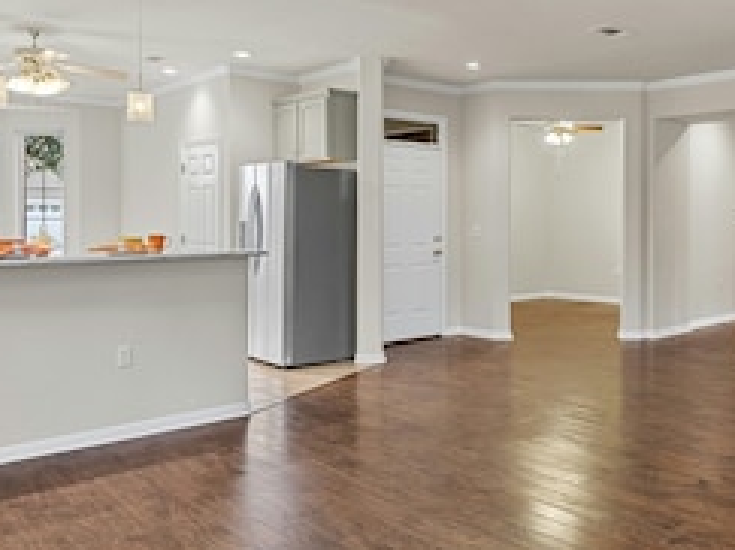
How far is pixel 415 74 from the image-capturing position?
7580mm

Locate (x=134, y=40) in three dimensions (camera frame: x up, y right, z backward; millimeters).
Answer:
(1942, -1819, -6756)

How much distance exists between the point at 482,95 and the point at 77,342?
4.93 metres

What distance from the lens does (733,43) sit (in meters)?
5.80

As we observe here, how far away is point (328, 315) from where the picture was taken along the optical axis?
23.1 ft

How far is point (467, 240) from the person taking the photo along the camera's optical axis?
833 centimetres

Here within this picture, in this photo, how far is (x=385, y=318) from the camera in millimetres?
7897

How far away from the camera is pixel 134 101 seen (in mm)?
5347

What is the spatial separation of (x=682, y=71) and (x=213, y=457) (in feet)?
17.9

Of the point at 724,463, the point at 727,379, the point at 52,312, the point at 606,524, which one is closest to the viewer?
the point at 606,524

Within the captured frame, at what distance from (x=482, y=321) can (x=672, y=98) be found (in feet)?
9.96

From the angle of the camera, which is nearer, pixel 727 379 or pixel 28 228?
pixel 727 379

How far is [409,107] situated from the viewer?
788 centimetres

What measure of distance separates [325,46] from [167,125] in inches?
118

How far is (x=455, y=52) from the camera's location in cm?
653

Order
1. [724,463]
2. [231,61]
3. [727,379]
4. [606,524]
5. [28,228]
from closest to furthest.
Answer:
[606,524]
[724,463]
[727,379]
[231,61]
[28,228]

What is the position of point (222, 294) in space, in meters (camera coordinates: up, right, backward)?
(-0.10, -0.84, -5.15)

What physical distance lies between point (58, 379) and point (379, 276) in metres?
2.90

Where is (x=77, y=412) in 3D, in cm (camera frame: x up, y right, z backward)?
(-72, -151, -470)

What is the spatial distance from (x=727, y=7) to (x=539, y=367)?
3.24 metres

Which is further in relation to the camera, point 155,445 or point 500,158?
point 500,158

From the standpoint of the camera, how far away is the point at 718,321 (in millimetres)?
8895

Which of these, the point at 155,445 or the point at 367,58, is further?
the point at 367,58
